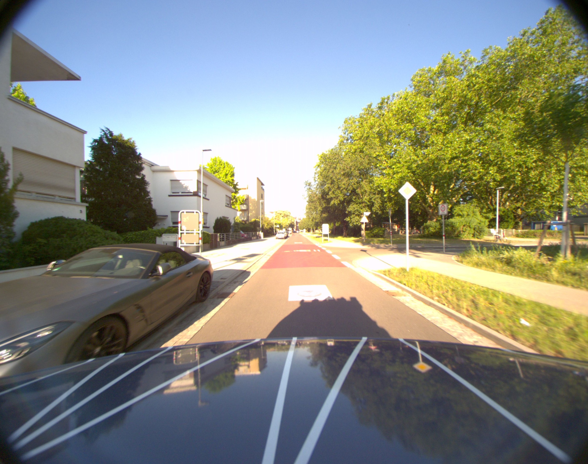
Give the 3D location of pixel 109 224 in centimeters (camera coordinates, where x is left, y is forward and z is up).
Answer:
(1155, 1284, 62)

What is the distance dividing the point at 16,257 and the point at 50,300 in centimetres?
647

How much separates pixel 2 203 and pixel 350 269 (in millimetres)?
10864

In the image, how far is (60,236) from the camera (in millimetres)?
7131

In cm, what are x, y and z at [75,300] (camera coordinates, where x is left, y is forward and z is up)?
(260, 245, -78)

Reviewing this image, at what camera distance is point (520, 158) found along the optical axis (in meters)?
15.2

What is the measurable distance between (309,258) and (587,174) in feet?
92.0

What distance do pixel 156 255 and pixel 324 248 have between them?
42.8 ft

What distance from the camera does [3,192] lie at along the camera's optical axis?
5964 millimetres

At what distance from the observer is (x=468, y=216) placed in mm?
22533

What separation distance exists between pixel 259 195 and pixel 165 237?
4464cm

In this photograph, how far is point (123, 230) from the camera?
44.1 feet

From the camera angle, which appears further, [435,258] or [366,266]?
[435,258]

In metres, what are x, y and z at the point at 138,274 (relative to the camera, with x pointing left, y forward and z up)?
(3.08, 4.06, -0.78)

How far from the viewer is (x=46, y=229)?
23.5 ft

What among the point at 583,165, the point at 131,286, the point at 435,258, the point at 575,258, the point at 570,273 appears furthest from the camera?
the point at 583,165

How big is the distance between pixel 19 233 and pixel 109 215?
5.98 meters

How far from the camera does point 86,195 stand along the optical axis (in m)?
12.7

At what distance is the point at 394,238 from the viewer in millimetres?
22948

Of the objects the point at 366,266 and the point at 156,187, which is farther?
the point at 156,187

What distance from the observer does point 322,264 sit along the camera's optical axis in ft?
30.3

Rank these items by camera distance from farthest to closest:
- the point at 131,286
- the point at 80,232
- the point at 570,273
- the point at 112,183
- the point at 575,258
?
the point at 112,183 → the point at 80,232 → the point at 575,258 → the point at 570,273 → the point at 131,286
